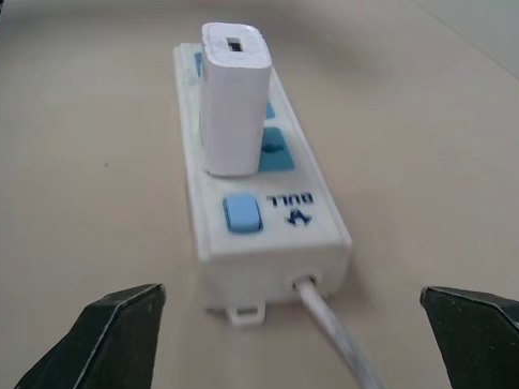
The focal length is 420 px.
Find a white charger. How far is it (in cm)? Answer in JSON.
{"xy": [237, 58], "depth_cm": 15.8}
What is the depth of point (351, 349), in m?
0.158
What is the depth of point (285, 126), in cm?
21.4
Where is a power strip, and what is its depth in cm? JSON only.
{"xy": [270, 229], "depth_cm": 16.4}
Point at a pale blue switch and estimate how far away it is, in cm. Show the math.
Pixel: (241, 209)
Endpoints: (226, 216), (258, 210)
Span in pixels = √((258 − 226)² + (216 − 210)²) = 33 px
Actual span ≈ 1.3 cm
Depth = focal length × actual span / span in pixels = 420 × 1.3 / 33 = 16.5 cm
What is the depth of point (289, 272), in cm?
16.7
